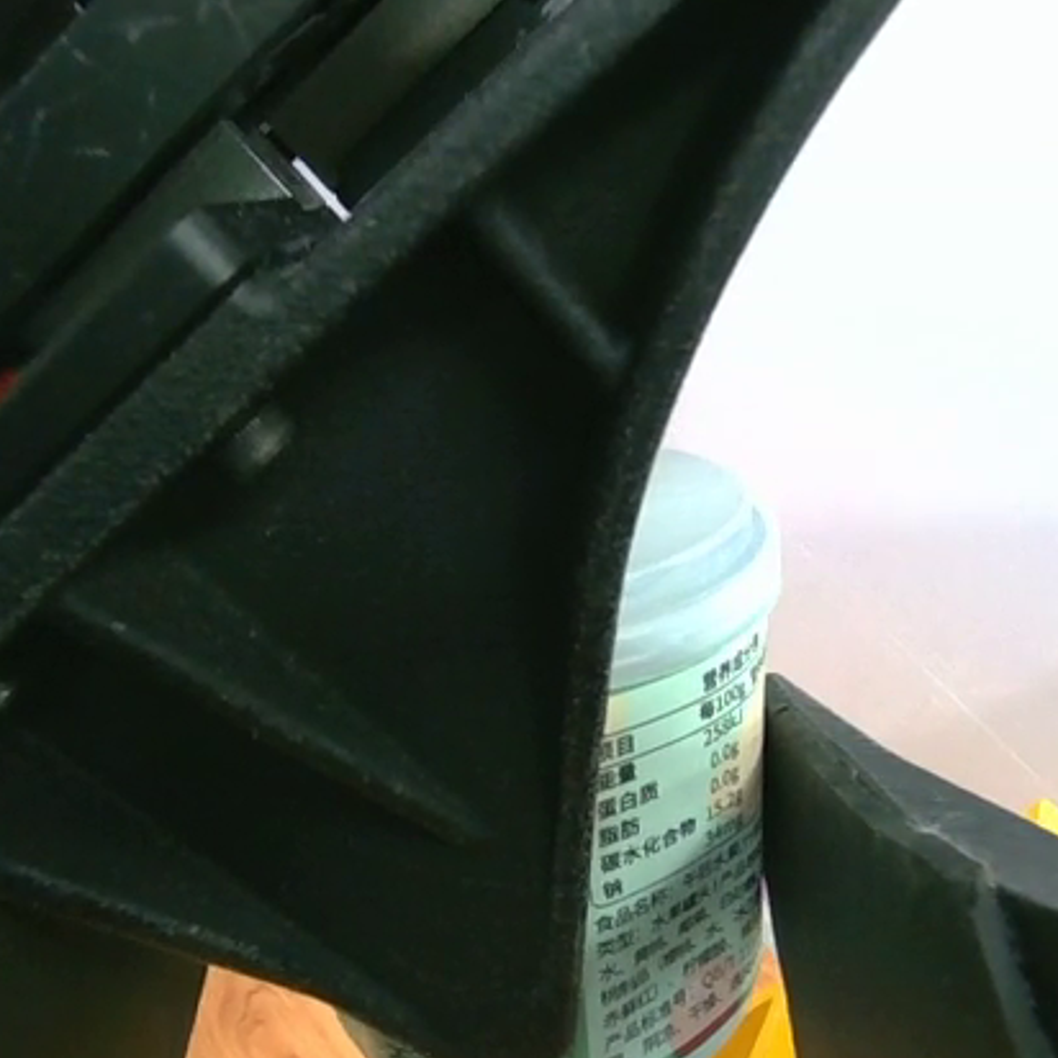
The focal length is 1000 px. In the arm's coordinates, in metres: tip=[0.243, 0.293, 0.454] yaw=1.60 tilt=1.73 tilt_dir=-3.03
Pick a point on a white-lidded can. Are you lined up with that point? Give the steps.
White-lidded can: pixel (676, 879)
Going straight down, the gripper lands at: (496, 697)
Offset right in the picture ≈ 0.015 m
Offset up in the picture ≈ -0.037 m
Picture right, in the arm's axes = (cos(yaw), sin(yaw)) = (cos(1.60), sin(1.60)) = (-0.029, 1.000)
Picture up, in the arm's axes = (-sin(yaw), cos(yaw)) = (-1.000, -0.029)
Move = offset right × picture right + offset up × picture up = 0.015 × (-0.029, 1.000) + (-0.037) × (-1.000, -0.029) = (0.037, 0.016) m
Target = tip + move = (0.243, 0.293) + (0.037, 0.016) = (0.280, 0.309) m
Length of the move = √(0.037² + 0.016²) = 0.040 m
Lined up (within 0.02 m)? 0.040 ≥ 0.02, so no
